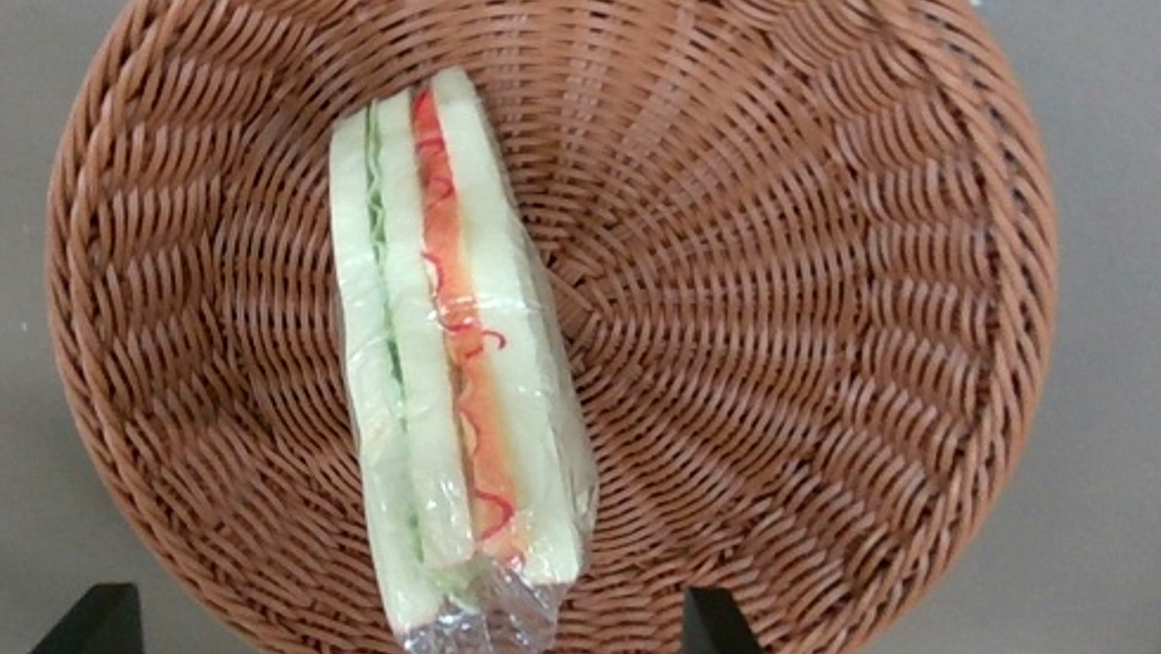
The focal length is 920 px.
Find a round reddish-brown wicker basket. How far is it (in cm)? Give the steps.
Location: (761, 117)
Endpoints: (79, 428), (1020, 99)
Apparent size = √((1020 - 79)² + (428 - 99)²) = 997 px
True size ≈ 28.8 cm
Depth = focal length × true size / apparent size = 920 × 28.8 / 997 = 26.6 cm
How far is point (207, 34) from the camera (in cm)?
25.6
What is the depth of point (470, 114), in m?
0.259
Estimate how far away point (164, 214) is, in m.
0.291
